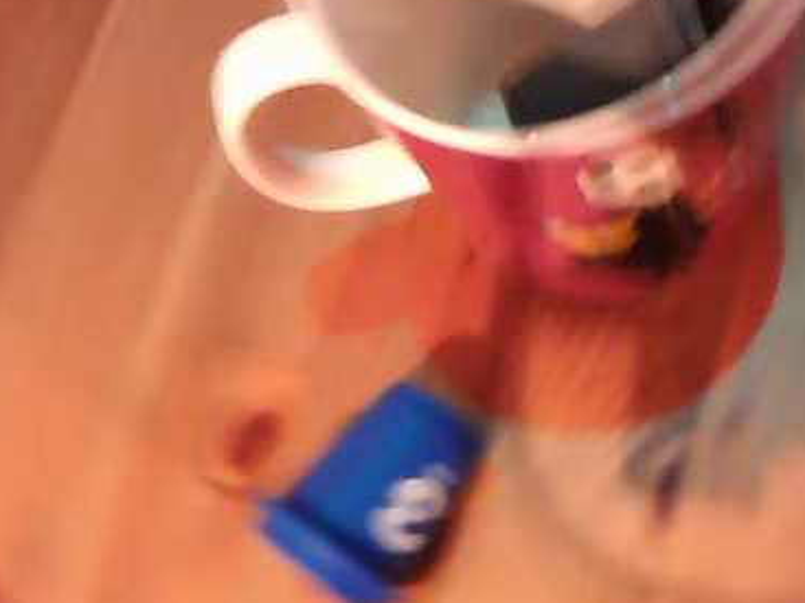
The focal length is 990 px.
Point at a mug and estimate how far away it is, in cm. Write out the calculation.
Position in the image: (420, 12)
Edge pixels: (213, 106), (779, 106)
Span in the image = 779 − 213 = 566 px
Real span ≈ 9.9 cm
Distance from the camera = focal length × real span / span in the image = 990 × 9.9 / 566 = 17.3 cm
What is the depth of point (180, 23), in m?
0.261
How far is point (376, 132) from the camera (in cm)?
24.2
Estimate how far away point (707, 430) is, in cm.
21.0
